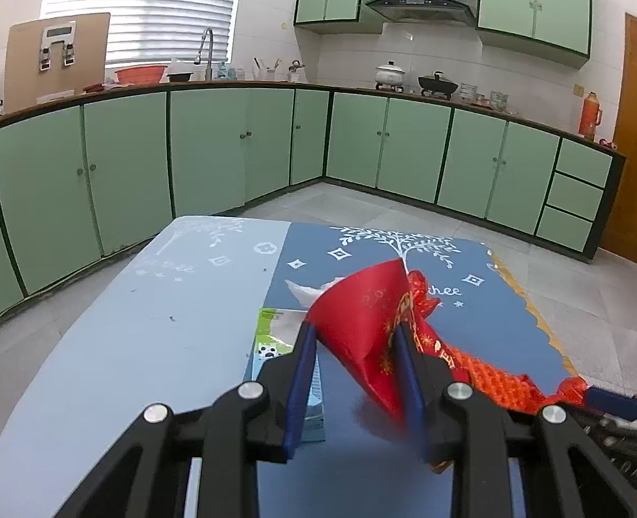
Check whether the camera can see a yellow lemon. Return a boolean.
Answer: False
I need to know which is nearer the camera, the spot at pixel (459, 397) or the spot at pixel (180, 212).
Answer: The spot at pixel (459, 397)
